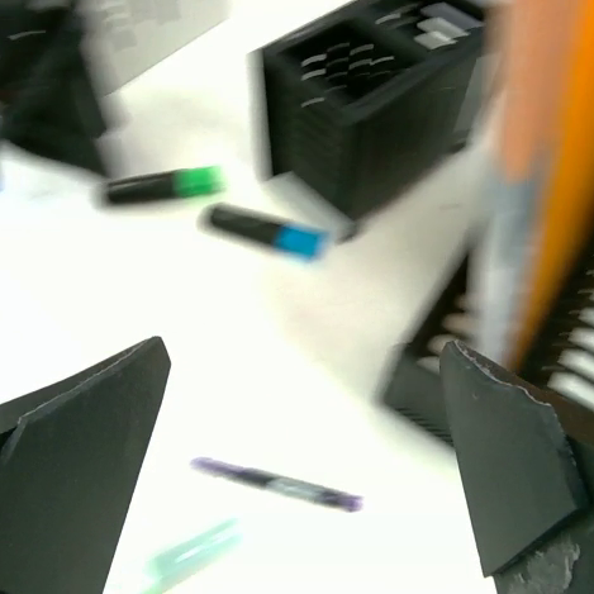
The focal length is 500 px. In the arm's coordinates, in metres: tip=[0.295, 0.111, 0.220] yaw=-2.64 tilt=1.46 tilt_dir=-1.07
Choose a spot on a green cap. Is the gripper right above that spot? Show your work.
Green cap: pixel (202, 181)
Going straight down, the gripper lands at: (304, 494)
Error right in the image ~ -0.099 m
Error up in the image ~ 0.258 m
Image right, in the arm's axes = (cos(yaw), sin(yaw)) = (cos(-2.64), sin(-2.64)) = (-0.877, -0.481)
Image up, in the arm's axes = (-sin(yaw), cos(yaw)) = (0.481, -0.877)
Move = error right * image right + error up * image up = -0.099 * (-0.877, -0.481) + 0.258 * (0.481, -0.877) = (0.211, -0.179) m
Goal = tip + move = (0.295, 0.111) + (0.211, -0.179) = (0.506, -0.068) m
Distance to move = sqrt(0.211**2 + (-0.179)**2) = 0.277 m
Lined up (within 0.02 m)? 0.277 >= 0.02, so no
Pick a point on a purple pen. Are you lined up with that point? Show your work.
Purple pen: pixel (289, 486)
Going straight down, the gripper lands at: (304, 494)
Error right in the image ~ -0.010 m
Error up in the image ~ 0.005 m
Image right, in the arm's axes = (cos(yaw), sin(yaw)) = (cos(-2.64), sin(-2.64)) = (-0.877, -0.481)
Image up, in the arm's axes = (-sin(yaw), cos(yaw)) = (0.481, -0.877)
Move = error right * image right + error up * image up = -0.010 * (-0.877, -0.481) + 0.005 * (0.481, -0.877) = (0.011, 0.000) m
Goal = tip + move = (0.295, 0.111) + (0.011, 0.000) = (0.306, 0.111) m
Distance to move = sqrt(0.011**2 + 0.000**2) = 0.011 m
Lined up (within 0.02 m)? 0.011 < 0.02, so yes
